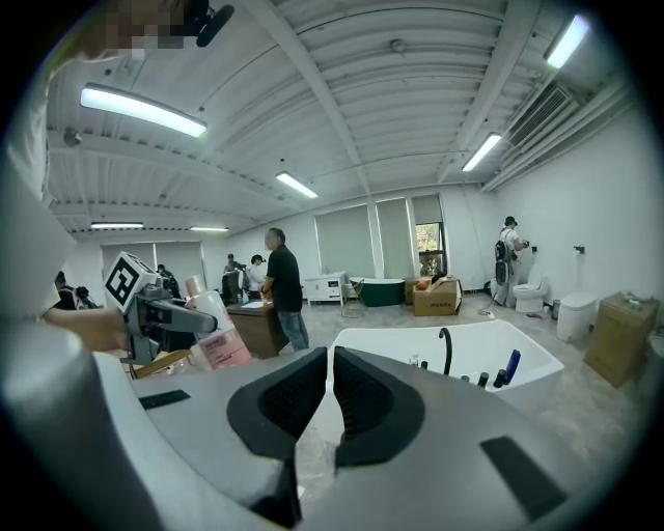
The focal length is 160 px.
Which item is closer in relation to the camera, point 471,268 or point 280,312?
point 280,312

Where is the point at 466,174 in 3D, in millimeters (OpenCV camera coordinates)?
(3132, -2195, 2685)

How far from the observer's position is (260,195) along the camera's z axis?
2.81 meters

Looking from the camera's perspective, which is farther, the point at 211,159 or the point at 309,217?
the point at 309,217

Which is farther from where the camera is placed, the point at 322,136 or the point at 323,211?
the point at 323,211

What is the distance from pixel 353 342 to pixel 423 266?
3.54m

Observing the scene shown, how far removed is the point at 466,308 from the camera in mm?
2437

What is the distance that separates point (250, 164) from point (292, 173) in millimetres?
782

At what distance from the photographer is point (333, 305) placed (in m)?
3.92

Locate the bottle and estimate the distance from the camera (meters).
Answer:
[215, 333], 0.191 meters

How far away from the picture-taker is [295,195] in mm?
3599

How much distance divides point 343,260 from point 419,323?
249.5 cm

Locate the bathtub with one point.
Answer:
(538, 357)

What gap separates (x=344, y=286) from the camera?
4069 millimetres

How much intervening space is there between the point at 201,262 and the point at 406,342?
6.24 metres

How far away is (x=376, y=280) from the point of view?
11.875ft

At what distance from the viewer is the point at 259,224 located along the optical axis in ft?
15.36

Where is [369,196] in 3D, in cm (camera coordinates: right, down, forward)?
(96.8, -187.5, 383.2)

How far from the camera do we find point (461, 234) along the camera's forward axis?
10.461 ft
